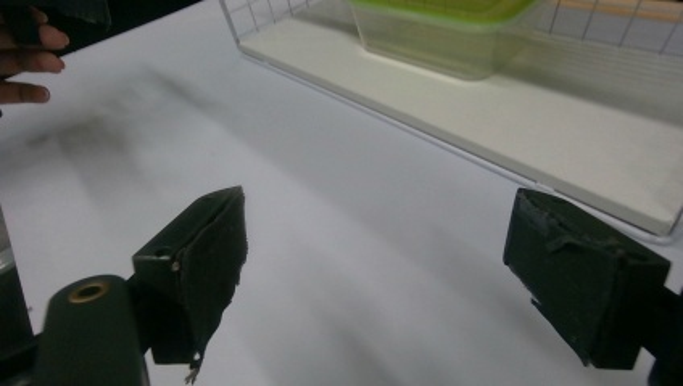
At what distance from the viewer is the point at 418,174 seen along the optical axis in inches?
8.99

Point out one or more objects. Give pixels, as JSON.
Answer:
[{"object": "green lid", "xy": [450, 10]}]

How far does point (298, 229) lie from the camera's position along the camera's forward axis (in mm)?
213

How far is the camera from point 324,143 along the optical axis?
0.264 meters

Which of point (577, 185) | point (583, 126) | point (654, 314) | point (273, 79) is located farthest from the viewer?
point (273, 79)

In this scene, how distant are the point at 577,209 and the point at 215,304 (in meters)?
0.085

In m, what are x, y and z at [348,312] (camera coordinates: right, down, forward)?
(0.004, 0.059, 0.172)

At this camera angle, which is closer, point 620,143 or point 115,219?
point 620,143

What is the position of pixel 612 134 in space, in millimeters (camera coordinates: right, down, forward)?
(161, -35, 205)

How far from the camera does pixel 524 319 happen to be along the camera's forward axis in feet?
0.516

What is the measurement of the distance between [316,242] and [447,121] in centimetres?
12.1

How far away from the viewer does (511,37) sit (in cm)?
25.5

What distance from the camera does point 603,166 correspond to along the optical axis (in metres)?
0.190

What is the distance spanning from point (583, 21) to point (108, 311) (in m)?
0.391

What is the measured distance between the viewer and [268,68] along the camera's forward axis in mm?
360

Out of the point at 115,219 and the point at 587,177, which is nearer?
the point at 587,177

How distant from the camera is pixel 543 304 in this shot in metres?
0.080

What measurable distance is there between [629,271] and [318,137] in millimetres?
227
